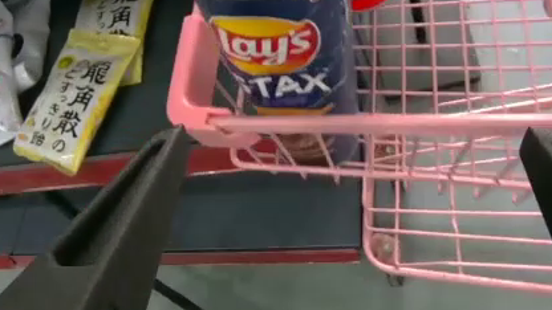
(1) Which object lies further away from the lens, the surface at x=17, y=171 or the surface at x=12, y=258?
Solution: surface at x=12, y=258
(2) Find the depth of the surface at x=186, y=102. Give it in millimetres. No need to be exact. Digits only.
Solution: 250
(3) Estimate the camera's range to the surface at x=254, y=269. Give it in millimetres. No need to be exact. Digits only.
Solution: 989
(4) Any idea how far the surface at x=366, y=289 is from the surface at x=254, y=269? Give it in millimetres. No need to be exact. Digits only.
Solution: 259
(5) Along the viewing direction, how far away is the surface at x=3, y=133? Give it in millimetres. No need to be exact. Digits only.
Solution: 633
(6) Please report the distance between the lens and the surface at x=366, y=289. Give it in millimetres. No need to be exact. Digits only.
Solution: 882
